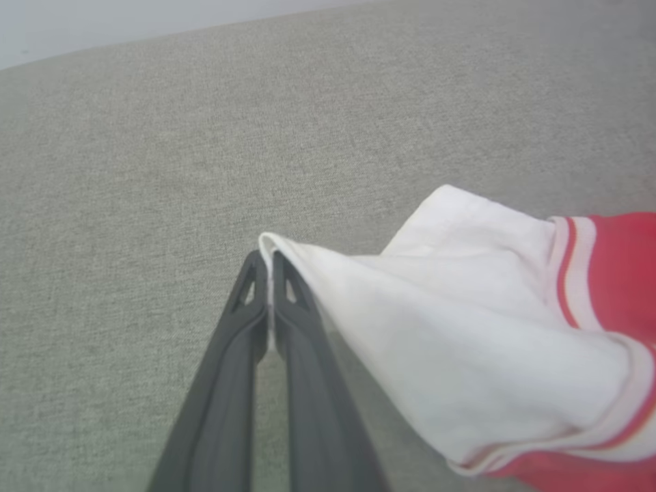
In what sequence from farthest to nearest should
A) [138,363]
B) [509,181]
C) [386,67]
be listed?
1. [386,67]
2. [509,181]
3. [138,363]

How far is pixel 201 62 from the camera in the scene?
0.863 feet

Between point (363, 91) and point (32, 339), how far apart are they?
237 millimetres

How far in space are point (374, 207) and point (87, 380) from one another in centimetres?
15.4

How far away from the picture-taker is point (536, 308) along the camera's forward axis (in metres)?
0.136

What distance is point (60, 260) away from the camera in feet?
0.508

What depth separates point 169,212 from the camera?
171mm

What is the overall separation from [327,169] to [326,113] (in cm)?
5.2

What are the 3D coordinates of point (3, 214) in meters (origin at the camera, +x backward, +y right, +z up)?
(-0.171, -0.190, 0.018)

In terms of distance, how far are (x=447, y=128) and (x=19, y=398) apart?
0.257 metres

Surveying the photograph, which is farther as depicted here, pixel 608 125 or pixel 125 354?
pixel 608 125

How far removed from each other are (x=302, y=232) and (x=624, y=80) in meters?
0.252

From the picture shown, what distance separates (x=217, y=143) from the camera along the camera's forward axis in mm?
201

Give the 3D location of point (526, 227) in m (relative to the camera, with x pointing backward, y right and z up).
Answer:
(-0.156, 0.087, 0.008)

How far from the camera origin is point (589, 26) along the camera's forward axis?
0.288 m

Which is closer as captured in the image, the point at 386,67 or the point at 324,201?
the point at 324,201

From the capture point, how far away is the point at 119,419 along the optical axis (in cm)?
12.3

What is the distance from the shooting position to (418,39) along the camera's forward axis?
274mm

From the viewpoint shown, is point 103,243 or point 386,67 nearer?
point 103,243

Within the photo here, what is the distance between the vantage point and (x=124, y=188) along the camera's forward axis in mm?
181

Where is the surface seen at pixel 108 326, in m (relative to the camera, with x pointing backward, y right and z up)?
(-0.140, -0.098, -0.036)

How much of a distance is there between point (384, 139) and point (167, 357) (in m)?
0.165

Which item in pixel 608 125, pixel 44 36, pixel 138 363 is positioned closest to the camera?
pixel 138 363
